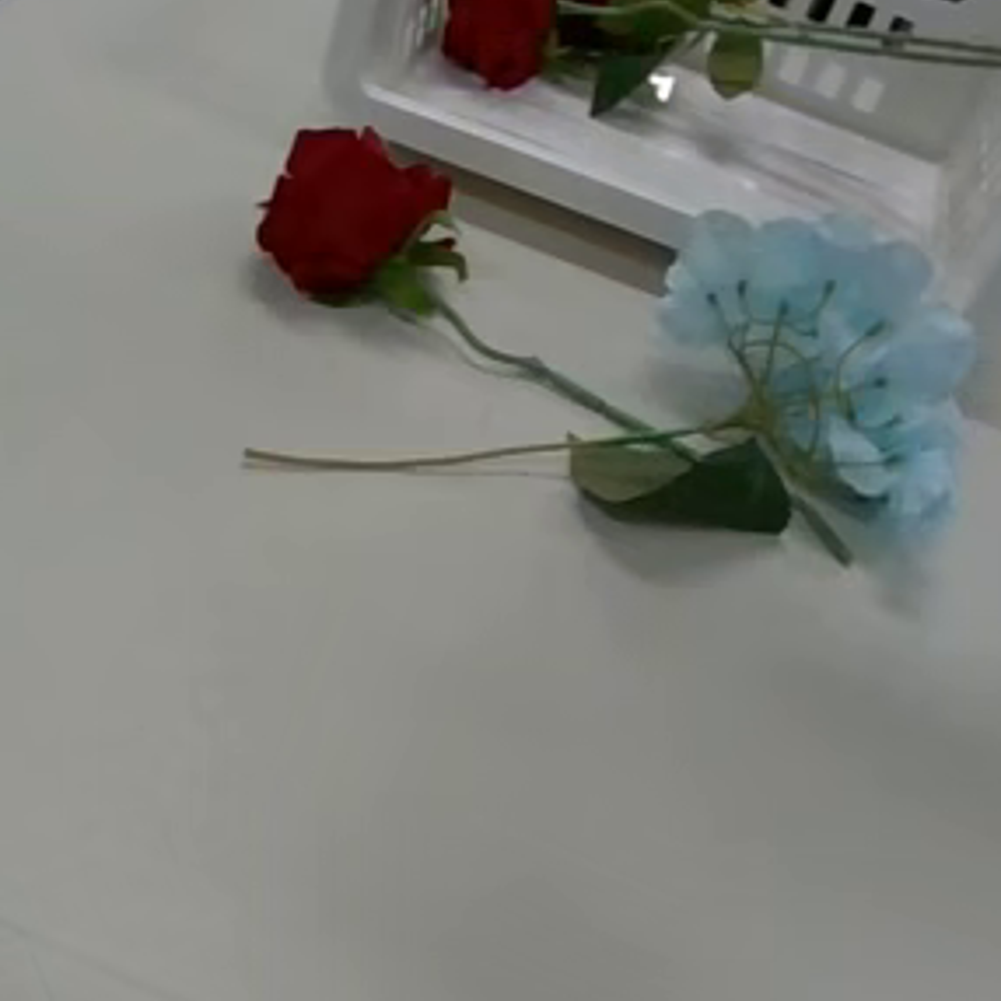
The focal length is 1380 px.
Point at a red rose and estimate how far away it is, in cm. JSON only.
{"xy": [337, 211], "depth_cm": 60.6}
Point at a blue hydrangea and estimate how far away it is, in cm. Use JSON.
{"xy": [845, 358], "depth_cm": 60.9}
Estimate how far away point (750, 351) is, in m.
0.632
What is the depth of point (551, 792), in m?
0.468
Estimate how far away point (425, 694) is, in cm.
48.5
